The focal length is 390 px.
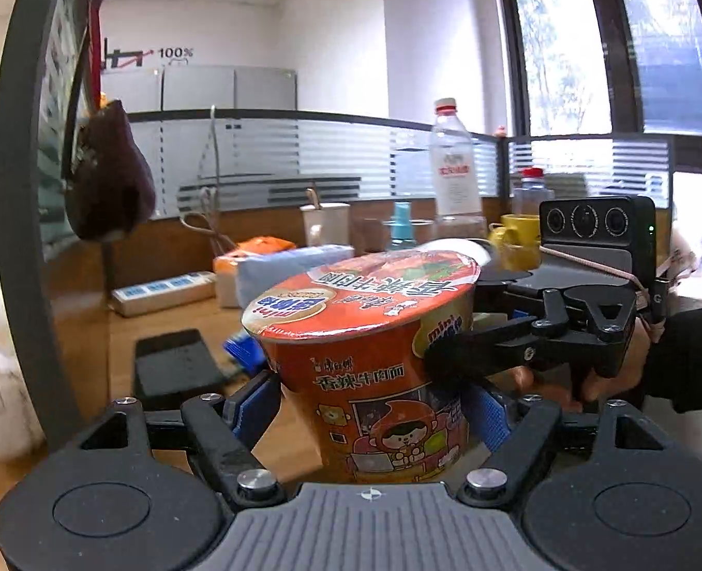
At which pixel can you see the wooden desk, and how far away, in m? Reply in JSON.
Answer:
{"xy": [165, 321], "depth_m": 0.505}

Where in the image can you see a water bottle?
[452, 160]

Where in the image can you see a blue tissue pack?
(289,264)

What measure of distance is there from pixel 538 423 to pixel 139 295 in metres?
0.60

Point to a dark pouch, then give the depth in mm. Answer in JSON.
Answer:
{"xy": [108, 176], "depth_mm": 232}

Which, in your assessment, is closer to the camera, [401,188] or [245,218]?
[245,218]

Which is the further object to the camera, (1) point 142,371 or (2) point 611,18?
(2) point 611,18

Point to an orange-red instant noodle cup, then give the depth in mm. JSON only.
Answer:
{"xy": [367, 357], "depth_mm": 124}

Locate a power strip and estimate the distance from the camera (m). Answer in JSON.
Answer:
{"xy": [165, 290], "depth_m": 0.571}

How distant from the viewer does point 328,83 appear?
6.938 ft

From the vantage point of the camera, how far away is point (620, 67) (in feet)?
4.89

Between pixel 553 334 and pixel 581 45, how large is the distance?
7.840 ft

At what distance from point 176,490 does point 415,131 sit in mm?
1066

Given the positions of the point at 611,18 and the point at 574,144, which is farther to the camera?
the point at 611,18

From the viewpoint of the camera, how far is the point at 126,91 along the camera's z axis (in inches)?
76.64

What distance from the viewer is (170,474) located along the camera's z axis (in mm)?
61

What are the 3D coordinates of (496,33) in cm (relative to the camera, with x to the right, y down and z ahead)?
(89.8, -160.0, 196.7)

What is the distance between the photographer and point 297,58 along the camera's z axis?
2.34 meters

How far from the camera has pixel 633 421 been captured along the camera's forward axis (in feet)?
0.23

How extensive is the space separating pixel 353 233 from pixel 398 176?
0.34 m

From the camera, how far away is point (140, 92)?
198.5 centimetres

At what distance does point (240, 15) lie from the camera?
7.792ft

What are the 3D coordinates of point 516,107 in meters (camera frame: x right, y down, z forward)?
(0.992, -1.086, 2.037)
